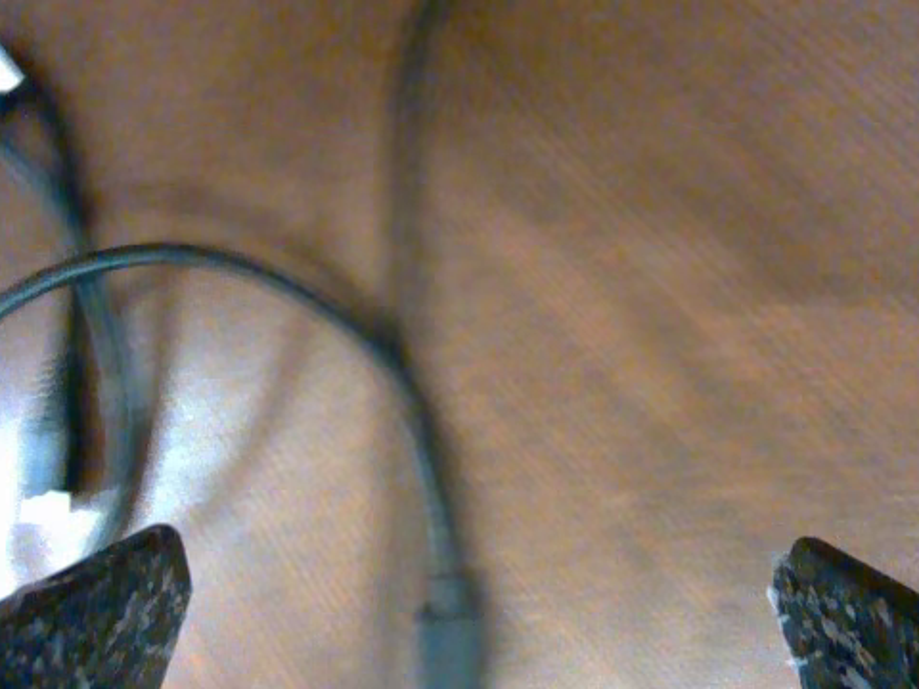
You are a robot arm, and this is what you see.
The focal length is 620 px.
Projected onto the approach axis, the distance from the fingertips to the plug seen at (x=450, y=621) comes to 1.7 in.
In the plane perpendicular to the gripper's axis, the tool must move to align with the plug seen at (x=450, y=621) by 0.4 in left and 2.5 in down.
